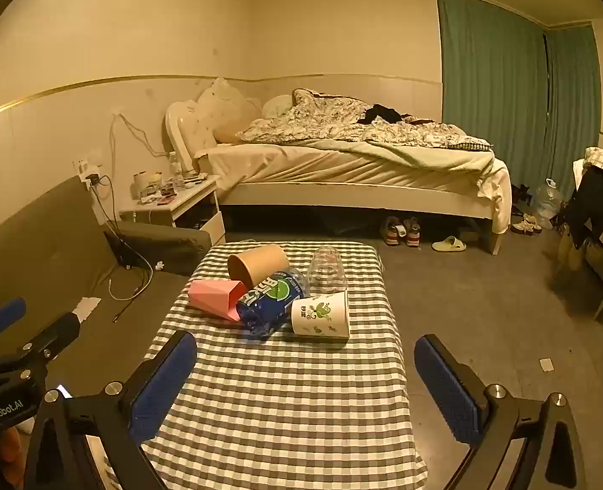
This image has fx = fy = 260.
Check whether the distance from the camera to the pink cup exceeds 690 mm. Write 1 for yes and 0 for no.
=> 0
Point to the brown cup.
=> (257, 264)
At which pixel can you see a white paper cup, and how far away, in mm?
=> (320, 315), 350 mm
